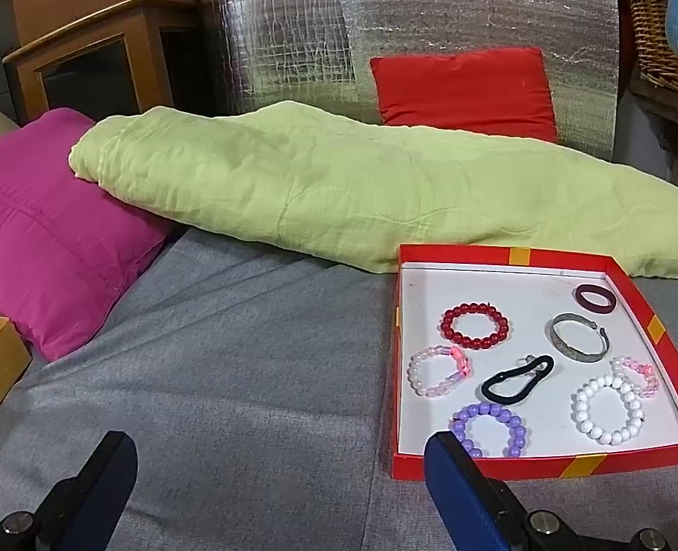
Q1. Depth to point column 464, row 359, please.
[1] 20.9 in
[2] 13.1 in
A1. 2

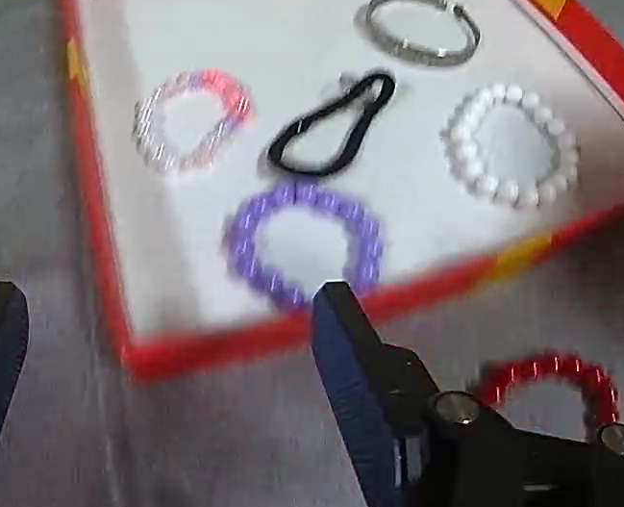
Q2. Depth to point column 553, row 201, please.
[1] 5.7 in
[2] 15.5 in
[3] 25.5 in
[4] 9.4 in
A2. 4

